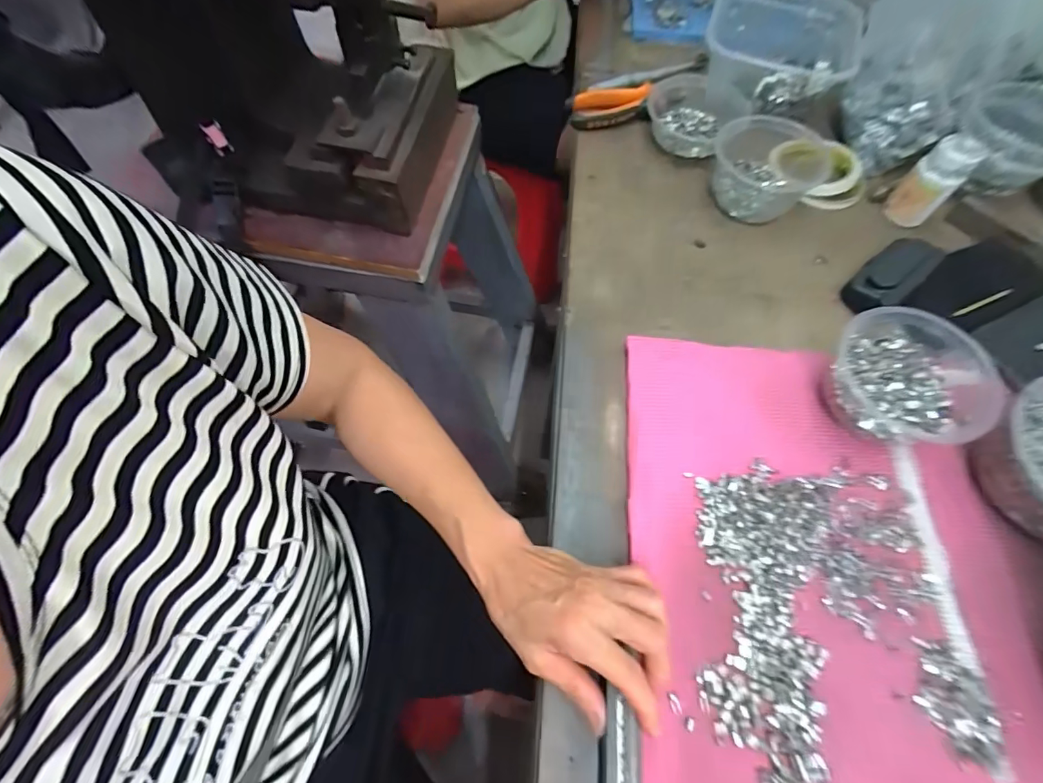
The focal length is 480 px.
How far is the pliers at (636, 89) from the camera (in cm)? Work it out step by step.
Edge pixels: (569, 116), (704, 65)
Actual size across the line of sight ≈ 18.5 cm
Size in the image = √((704 - 569)² + (116 - 65)²) = 144 px
Distance from the camera = focal length × actual size / size in the image = 480 × 18.5 / 144 = 61.7 cm
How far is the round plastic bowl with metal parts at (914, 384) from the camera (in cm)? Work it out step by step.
Edge pixels: (820, 388), (1007, 388)
Actual size across the line of sight ≈ 15.5 cm
Size in the image = 1007 - 820 = 187 px
Distance from the camera = focal length × actual size / size in the image = 480 × 15.5 / 187 = 39.8 cm
